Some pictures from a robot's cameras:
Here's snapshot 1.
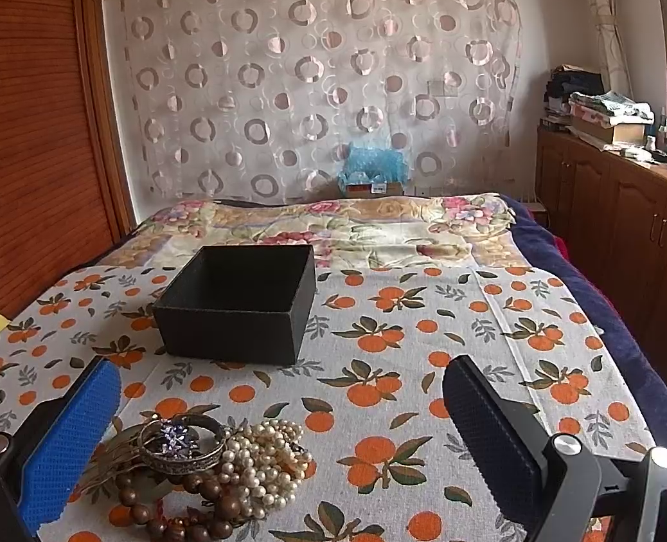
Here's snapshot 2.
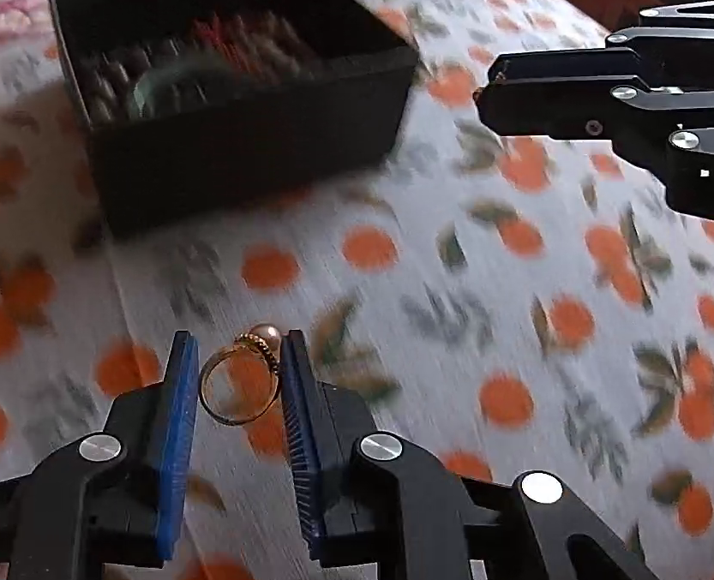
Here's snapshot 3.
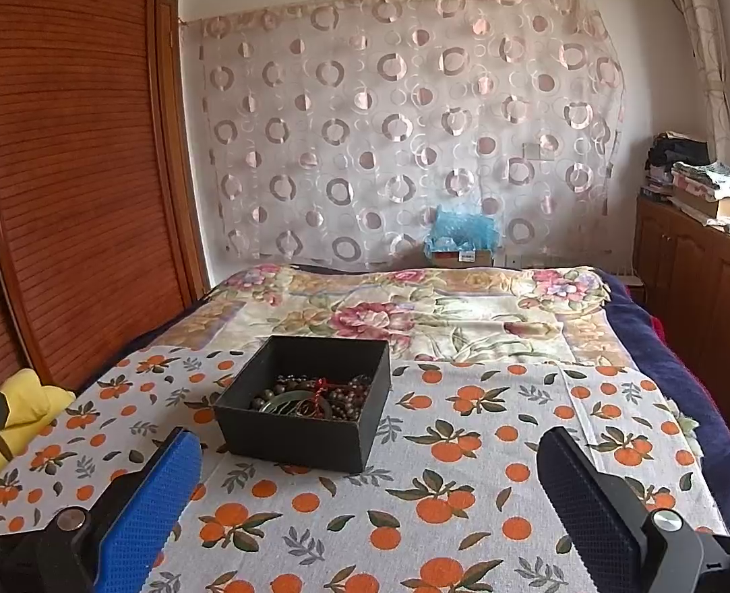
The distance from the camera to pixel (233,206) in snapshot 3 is 232.3 centimetres.
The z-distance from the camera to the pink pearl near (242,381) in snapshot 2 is 16.3 centimetres.
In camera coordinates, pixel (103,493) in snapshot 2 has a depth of 7.2 centimetres.
